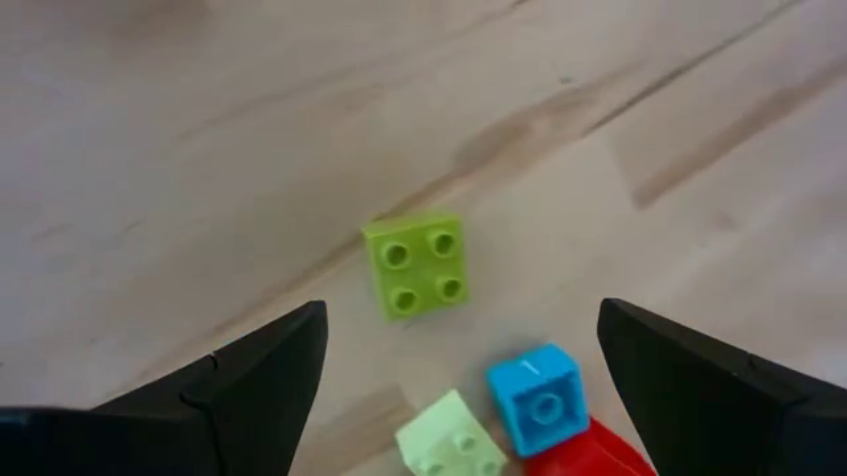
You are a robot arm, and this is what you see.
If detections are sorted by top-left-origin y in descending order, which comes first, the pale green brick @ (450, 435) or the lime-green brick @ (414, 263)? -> the pale green brick
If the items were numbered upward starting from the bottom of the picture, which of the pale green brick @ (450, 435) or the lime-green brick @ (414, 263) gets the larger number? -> the lime-green brick
